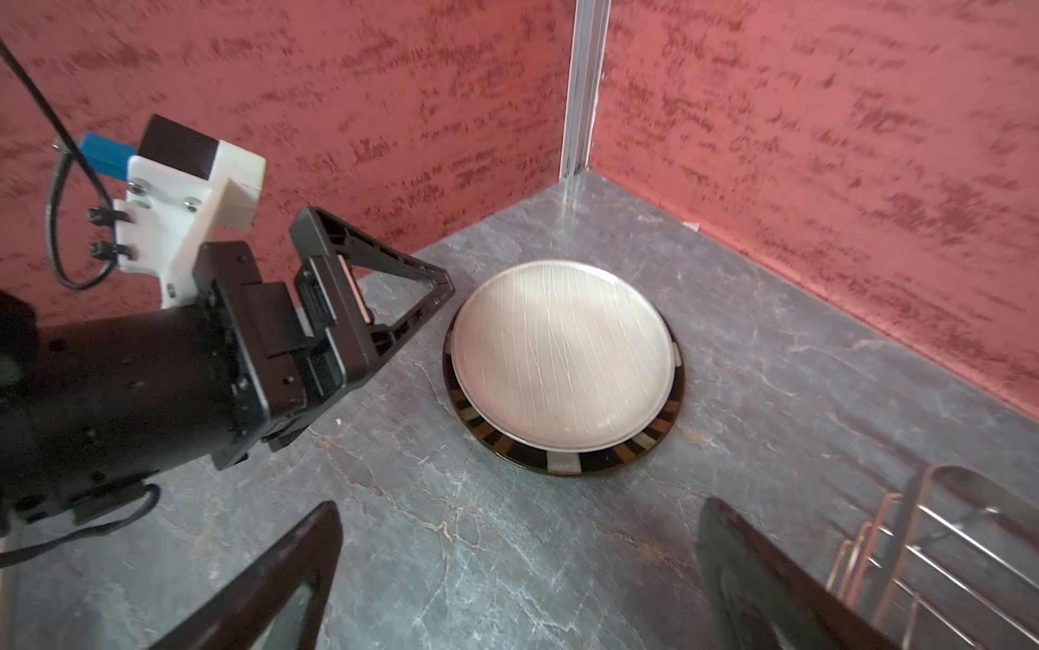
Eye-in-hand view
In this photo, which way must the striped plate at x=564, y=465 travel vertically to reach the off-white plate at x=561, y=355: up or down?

Up.

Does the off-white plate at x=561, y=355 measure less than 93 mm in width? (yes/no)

No.

